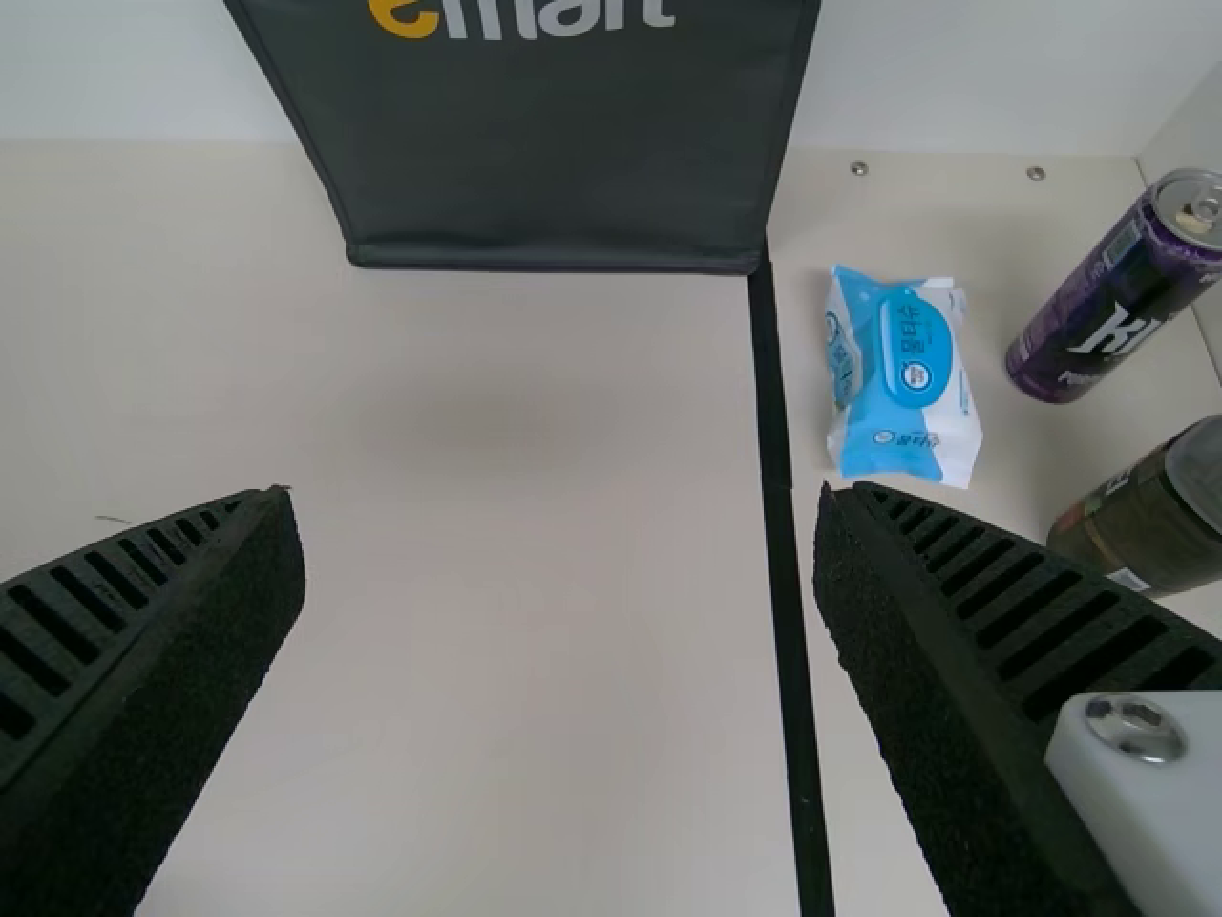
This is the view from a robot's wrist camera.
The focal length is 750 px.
How wide does the blue-and-white wipes pack measure (centimetres)? Just the number.
7.9
Determine the length of the blue-and-white wipes pack. Answer in centimetres. Just the number.
12.1
